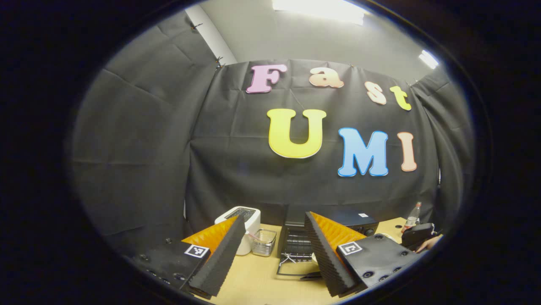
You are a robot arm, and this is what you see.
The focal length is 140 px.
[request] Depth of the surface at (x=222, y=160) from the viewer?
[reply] Around 78.0 centimetres.
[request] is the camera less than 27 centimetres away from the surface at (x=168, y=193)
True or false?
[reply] False.
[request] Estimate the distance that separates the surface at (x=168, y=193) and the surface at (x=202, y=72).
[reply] Around 105.4 centimetres.
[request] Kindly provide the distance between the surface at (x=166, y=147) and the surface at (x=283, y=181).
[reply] Around 68.5 centimetres.
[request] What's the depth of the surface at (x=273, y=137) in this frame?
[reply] Around 77.1 centimetres.
